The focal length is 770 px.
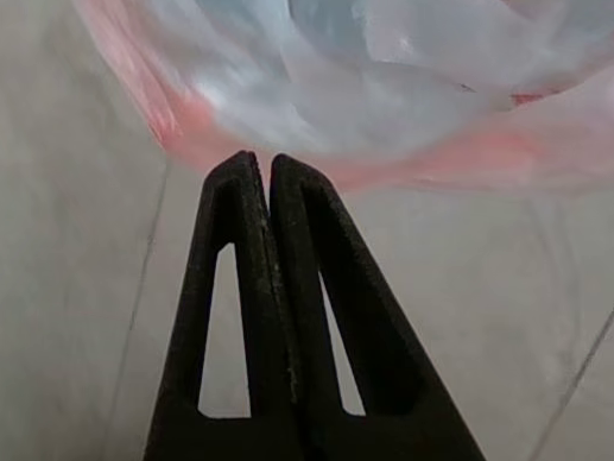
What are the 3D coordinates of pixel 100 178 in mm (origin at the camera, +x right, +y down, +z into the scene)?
(-164, -40, 580)

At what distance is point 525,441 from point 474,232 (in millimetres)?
140

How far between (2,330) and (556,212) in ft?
1.595

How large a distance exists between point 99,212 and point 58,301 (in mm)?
99

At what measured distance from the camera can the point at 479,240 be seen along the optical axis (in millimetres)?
475

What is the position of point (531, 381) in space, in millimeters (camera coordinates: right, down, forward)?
(134, 93, 490)

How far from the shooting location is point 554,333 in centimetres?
47.6

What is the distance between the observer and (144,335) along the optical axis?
0.606 m

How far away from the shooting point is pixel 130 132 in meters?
0.559

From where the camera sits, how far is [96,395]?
0.647 m

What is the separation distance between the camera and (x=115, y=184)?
0.576m

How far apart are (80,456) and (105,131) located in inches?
12.08

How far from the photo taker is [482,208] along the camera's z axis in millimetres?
469

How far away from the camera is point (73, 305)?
629 mm

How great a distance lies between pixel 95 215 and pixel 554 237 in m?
0.338

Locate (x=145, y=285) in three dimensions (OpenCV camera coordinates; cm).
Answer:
(-13.0, 4.4, 59.2)

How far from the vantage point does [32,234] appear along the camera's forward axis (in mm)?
627
